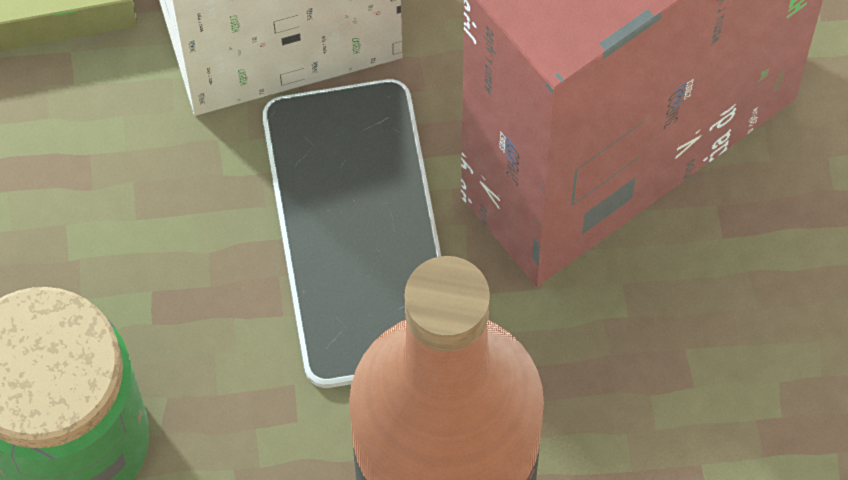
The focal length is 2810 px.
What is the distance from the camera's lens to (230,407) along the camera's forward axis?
129.3 cm

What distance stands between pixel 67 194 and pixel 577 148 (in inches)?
10.82

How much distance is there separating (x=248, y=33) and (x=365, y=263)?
0.121 m

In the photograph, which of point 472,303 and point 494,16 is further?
point 494,16

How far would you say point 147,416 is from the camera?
1.292 m

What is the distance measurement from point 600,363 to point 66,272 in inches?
9.99

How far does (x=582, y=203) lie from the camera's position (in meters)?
1.258

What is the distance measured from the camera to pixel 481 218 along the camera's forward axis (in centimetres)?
132.4

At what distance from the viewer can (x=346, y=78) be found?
1357 millimetres

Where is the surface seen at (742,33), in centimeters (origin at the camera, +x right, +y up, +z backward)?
(13.8, 8.9, -121.6)

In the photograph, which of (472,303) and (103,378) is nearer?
(472,303)

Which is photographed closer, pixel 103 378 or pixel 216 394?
pixel 103 378

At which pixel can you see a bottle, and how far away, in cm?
(446, 388), 103.5 cm

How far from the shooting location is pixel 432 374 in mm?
1025

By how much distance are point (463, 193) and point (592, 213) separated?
0.242 ft

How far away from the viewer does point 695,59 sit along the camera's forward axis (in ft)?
3.943

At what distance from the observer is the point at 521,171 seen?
1.221 m

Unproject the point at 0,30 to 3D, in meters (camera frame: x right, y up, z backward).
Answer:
(-0.203, 0.100, -1.343)
